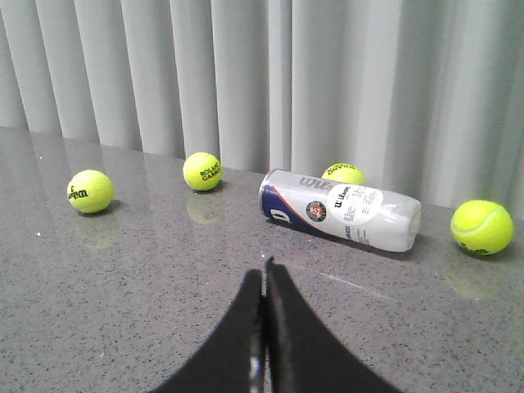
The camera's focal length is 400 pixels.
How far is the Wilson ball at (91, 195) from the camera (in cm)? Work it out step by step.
True size ≈ 6.7 cm
Opposite edges: (83, 170), (97, 211)
Apparent size = √((97 - 83)² + (211 - 170)²) = 43 px
Depth = focal length × true size / apparent size = 400 × 6.7 / 43 = 62.3 cm
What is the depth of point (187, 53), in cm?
76.4
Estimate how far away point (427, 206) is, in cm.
64.3
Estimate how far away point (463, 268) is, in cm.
48.1
